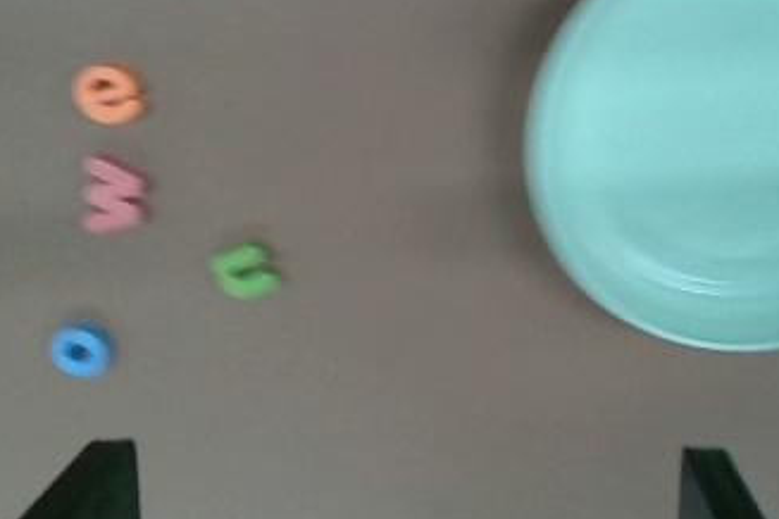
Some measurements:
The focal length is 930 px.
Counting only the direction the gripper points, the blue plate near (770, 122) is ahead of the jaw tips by 9.5 in.
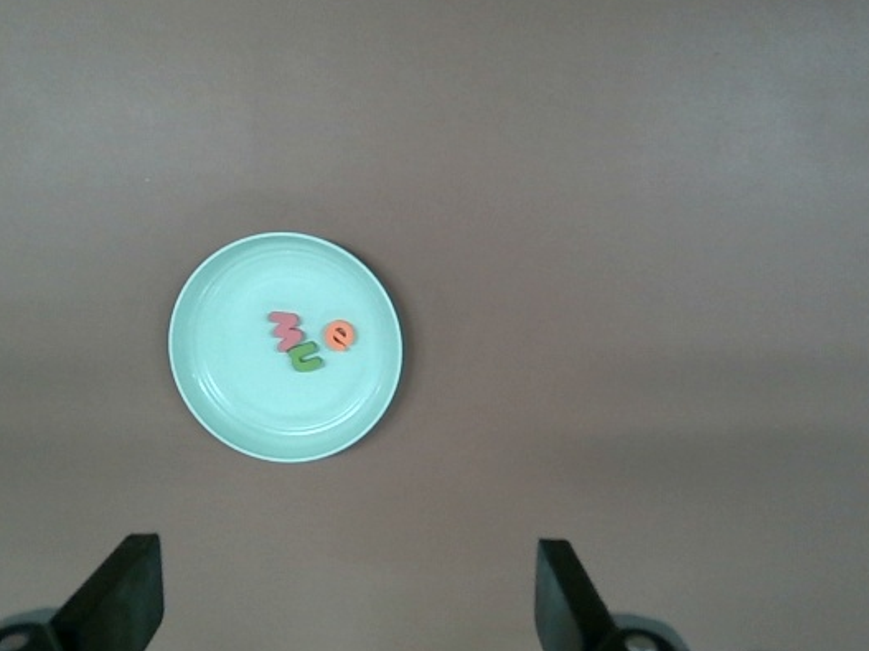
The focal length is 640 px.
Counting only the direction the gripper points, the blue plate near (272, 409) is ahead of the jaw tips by 15.8 in.
